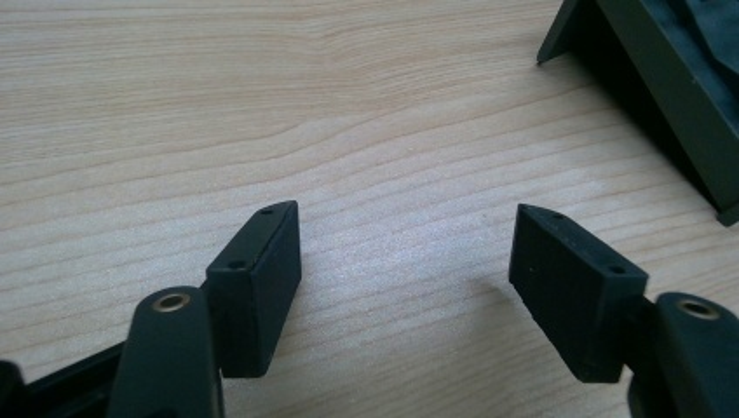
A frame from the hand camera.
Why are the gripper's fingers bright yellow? They aren't yellow; the gripper's fingers are black.
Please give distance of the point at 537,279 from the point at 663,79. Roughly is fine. 4 inches
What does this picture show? Two black gripper fingers are held open over a light wood-grain surface, with part of a dark, angled object at the upper right.
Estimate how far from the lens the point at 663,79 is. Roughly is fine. 5 inches
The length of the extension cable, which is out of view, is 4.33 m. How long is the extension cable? The extension cable is 4.33 m long.
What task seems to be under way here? The task isn't clear, as the gripper is open and holding nothing above the surface.
